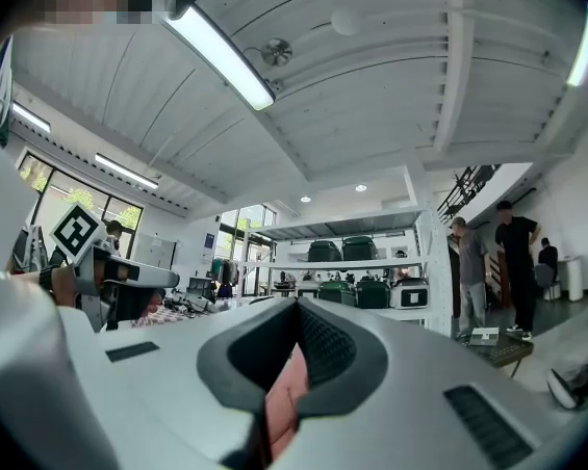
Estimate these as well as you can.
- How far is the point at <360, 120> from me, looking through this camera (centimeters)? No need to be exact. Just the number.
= 128
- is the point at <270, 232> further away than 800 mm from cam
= yes
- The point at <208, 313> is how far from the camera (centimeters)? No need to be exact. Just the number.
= 173
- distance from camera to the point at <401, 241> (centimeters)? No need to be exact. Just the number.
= 510
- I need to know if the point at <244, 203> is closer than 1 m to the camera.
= no
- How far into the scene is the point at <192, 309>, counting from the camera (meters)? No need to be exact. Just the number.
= 1.60
